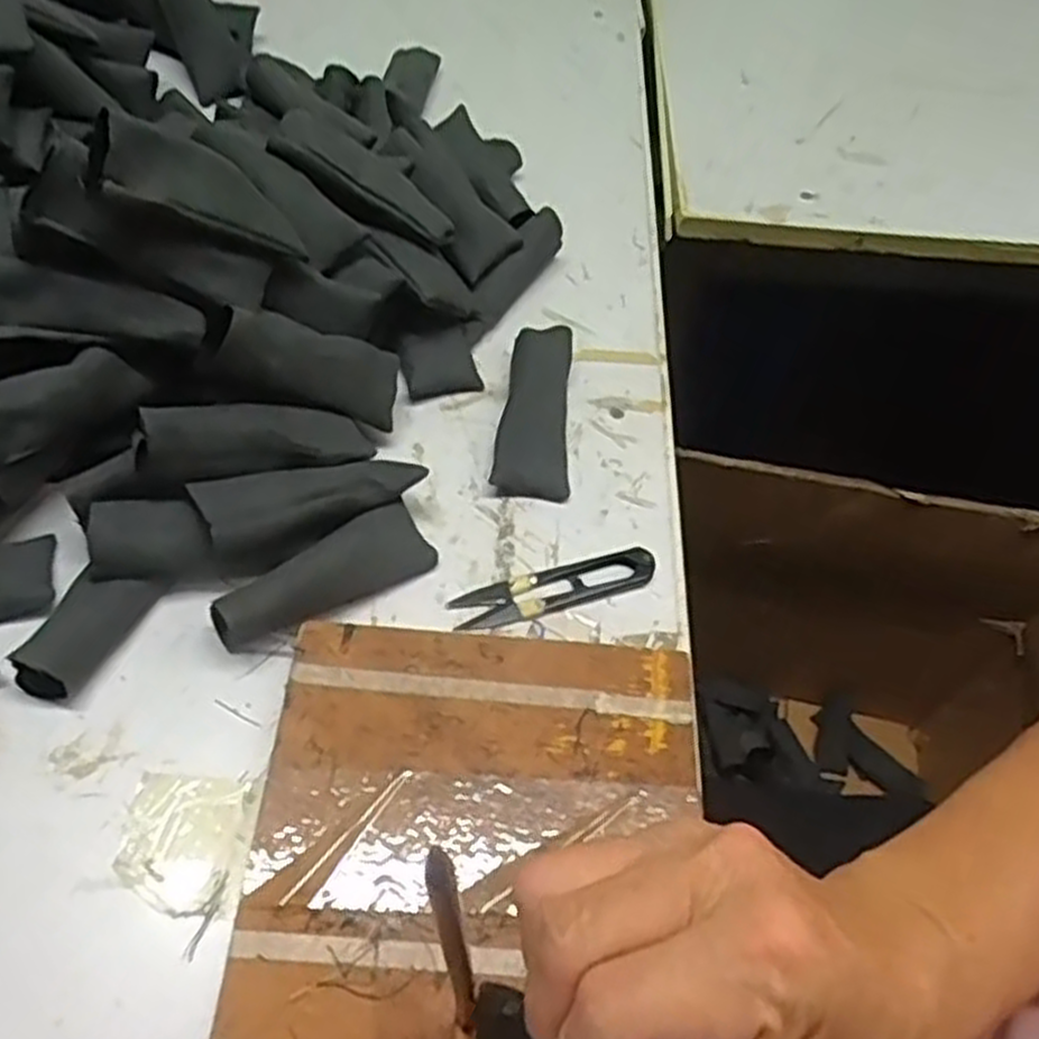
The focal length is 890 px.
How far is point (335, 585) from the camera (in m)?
0.40
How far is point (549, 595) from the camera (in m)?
0.43
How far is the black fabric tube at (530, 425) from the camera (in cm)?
48.7
